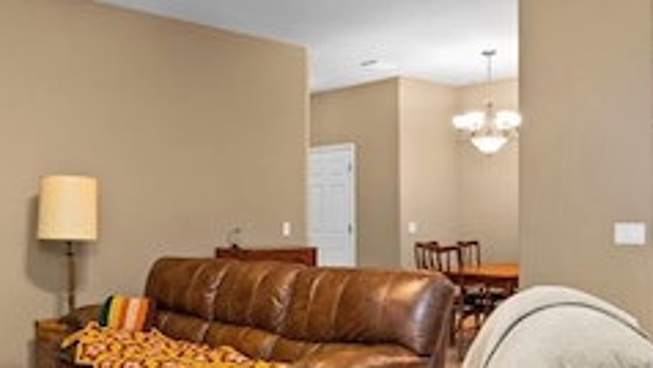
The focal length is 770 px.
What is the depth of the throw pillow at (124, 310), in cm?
462.9
